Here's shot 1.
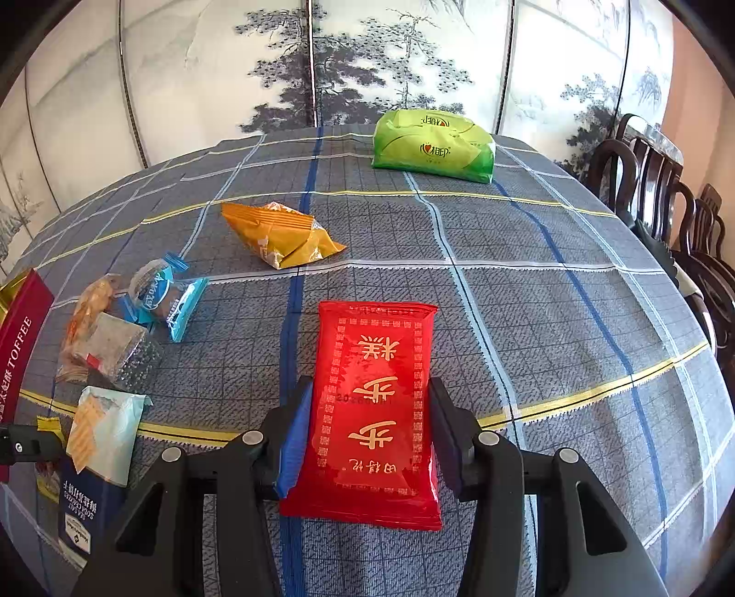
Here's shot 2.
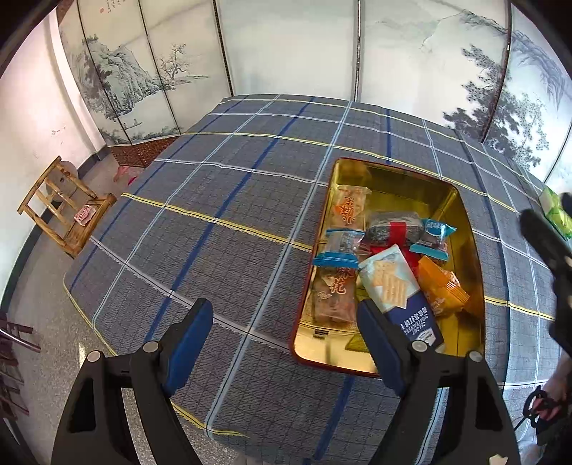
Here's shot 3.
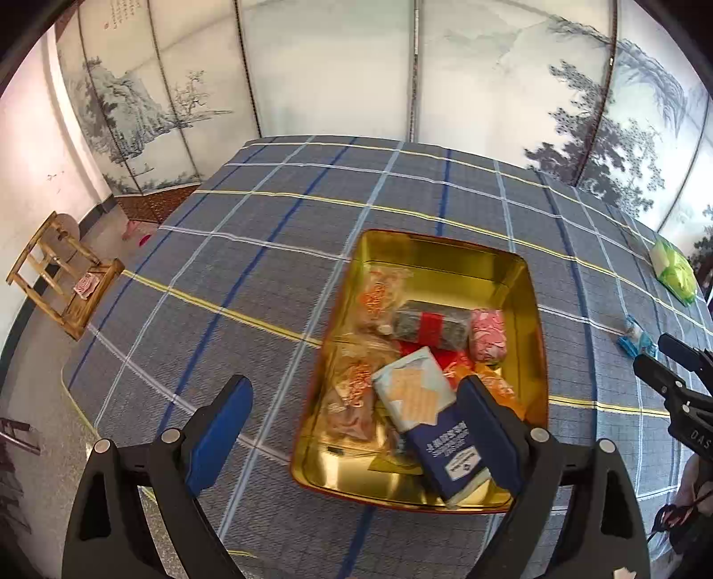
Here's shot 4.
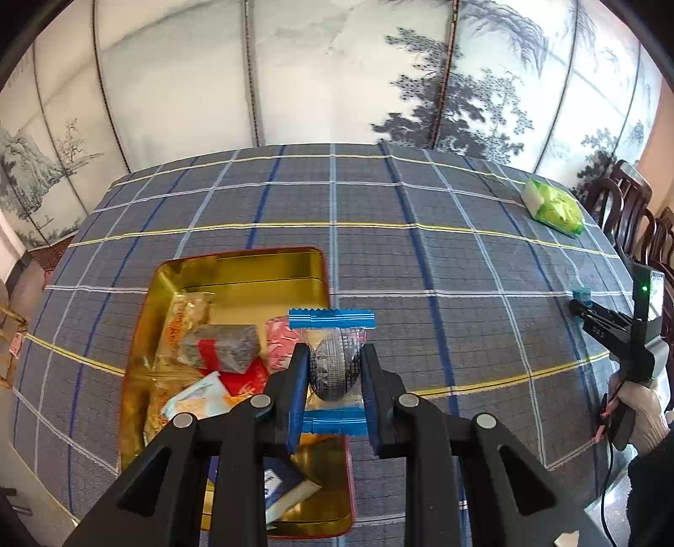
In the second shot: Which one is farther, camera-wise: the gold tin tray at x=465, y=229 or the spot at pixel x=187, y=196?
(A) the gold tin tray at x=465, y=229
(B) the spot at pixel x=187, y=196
B
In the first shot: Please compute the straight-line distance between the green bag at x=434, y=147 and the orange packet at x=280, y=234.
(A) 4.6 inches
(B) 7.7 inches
B
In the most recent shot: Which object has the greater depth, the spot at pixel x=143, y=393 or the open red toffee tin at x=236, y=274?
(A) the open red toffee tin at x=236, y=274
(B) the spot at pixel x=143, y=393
A
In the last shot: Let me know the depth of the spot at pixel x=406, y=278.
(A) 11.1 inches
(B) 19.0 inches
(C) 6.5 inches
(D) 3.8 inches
A
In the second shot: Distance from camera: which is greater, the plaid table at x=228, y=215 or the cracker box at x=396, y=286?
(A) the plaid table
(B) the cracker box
A
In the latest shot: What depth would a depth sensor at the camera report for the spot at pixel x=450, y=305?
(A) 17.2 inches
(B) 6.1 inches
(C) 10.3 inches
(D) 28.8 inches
C
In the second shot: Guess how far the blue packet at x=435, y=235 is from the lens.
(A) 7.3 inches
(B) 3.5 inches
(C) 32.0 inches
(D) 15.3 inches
A
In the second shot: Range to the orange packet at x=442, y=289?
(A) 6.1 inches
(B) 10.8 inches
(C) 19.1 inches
A
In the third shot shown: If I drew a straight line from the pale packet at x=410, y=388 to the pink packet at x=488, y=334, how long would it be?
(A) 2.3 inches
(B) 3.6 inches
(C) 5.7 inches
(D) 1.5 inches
B
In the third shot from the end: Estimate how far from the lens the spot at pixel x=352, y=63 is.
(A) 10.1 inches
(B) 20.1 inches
B
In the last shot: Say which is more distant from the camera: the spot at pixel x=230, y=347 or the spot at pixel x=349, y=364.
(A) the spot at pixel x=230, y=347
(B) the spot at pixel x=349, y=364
A
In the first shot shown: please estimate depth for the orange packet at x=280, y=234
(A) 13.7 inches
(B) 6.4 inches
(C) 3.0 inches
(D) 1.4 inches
B
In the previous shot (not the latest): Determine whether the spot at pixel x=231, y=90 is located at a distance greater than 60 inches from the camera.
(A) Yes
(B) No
B
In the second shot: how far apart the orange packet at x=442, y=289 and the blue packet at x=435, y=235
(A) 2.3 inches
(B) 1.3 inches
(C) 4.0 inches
A
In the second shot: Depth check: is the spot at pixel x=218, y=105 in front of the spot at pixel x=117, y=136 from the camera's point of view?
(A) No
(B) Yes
B
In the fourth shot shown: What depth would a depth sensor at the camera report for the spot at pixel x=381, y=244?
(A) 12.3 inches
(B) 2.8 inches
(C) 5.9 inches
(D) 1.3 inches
A
